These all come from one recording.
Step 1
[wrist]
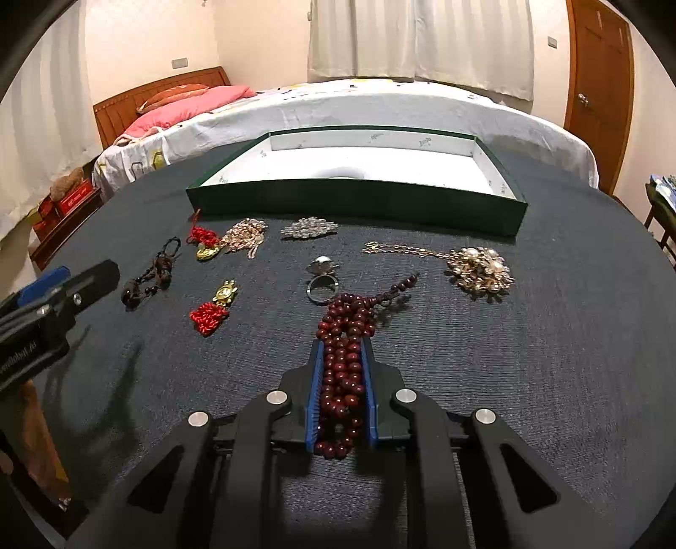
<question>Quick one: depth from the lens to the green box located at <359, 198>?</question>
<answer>197 millimetres.</answer>
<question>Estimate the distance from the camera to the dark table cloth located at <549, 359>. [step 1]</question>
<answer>109 millimetres.</answer>
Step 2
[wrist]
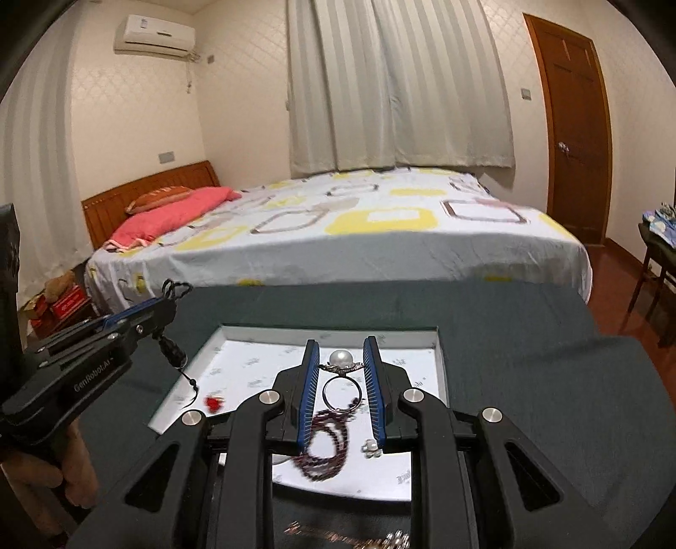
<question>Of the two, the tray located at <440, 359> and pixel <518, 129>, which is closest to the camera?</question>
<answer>The tray located at <440, 359>.</answer>
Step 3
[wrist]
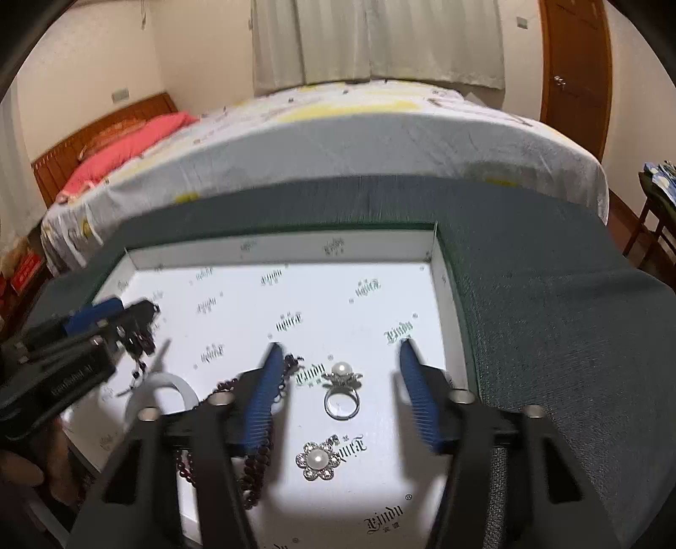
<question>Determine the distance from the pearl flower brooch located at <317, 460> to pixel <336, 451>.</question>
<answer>11 millimetres.</answer>
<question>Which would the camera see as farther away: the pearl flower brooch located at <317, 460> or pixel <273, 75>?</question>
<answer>Pixel <273, 75>.</answer>
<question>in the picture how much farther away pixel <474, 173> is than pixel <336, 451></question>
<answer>224 millimetres.</answer>
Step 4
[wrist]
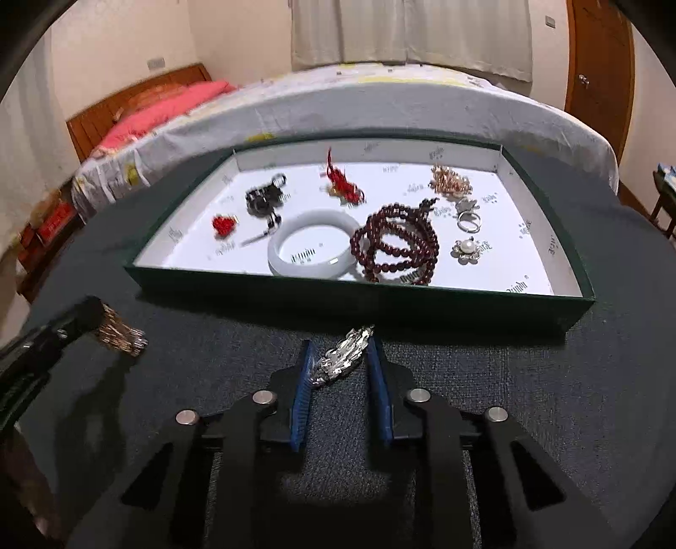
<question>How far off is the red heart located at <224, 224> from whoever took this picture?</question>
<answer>204 millimetres.</answer>
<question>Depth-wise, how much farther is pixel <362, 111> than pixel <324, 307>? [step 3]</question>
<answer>163 millimetres.</answer>
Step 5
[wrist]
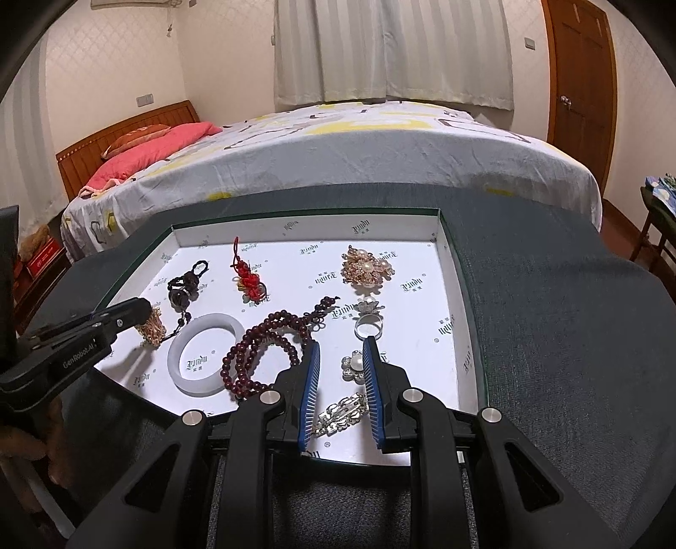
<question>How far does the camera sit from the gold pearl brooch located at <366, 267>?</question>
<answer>204 millimetres.</answer>
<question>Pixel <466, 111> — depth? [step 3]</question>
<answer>351 millimetres.</answer>
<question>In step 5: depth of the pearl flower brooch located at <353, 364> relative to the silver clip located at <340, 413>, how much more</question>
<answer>21 millimetres.</answer>
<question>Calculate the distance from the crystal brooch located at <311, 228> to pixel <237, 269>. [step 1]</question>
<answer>65 millimetres.</answer>
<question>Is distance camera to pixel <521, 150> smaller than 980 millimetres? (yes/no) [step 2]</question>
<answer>No.</answer>
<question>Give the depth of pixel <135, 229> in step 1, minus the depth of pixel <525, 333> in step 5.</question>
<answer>108 millimetres.</answer>
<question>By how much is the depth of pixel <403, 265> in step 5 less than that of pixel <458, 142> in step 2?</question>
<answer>1223 millimetres.</answer>
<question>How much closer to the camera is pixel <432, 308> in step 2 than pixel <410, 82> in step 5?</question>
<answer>837 millimetres.</answer>
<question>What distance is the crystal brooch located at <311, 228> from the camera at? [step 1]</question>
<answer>198 millimetres.</answer>
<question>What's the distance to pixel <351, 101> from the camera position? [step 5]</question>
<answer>1428 millimetres.</answer>
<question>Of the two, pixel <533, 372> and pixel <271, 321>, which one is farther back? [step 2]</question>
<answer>Pixel <271, 321>.</answer>
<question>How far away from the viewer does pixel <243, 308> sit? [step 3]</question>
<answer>182 millimetres.</answer>
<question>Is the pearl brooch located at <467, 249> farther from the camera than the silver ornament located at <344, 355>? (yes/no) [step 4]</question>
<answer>Yes.</answer>
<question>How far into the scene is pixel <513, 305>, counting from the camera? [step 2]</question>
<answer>372 millimetres.</answer>
